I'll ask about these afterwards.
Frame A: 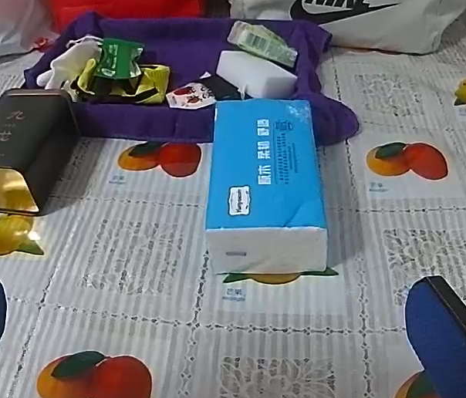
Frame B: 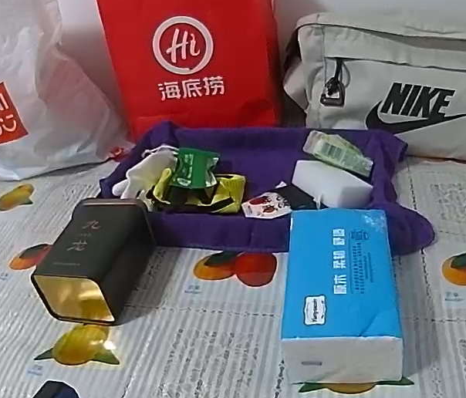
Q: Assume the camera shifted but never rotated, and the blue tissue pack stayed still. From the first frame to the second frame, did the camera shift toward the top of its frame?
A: Yes
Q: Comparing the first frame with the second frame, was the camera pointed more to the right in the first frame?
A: Yes
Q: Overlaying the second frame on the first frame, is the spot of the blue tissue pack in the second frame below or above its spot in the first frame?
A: Below
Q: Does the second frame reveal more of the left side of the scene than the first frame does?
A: Yes
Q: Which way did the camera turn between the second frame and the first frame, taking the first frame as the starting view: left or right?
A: Left
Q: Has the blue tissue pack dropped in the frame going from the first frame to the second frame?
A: Yes
